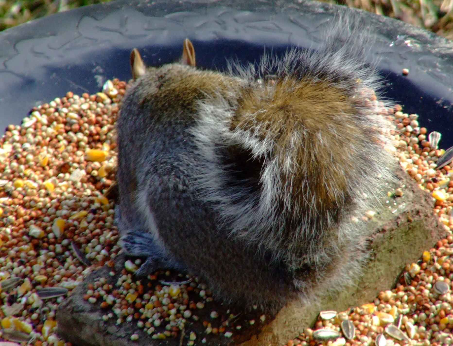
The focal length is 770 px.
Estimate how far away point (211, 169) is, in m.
0.25
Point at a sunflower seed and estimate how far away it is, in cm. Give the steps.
Pixel: (51, 292)
Endpoints: (36, 293), (67, 290)
Size in pixels = √((67 − 36)² + (293 − 290)²) = 31 px
Physical size ≈ 1.2 cm
Depth = focal length × physical size ÷ size in pixels = 770 × 1.2 ÷ 31 = 29.8 cm
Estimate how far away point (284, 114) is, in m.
0.24
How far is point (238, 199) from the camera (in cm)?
24.6
